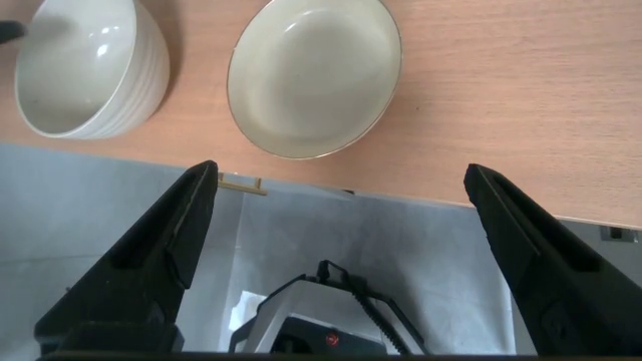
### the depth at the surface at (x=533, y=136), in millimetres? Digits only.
215

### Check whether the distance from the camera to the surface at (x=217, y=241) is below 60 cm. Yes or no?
No

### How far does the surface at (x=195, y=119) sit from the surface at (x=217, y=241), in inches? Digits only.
33

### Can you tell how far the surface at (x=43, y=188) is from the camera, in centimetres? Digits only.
62

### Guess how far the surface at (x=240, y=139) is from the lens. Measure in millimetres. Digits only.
305

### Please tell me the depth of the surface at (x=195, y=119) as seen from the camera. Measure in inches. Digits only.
13

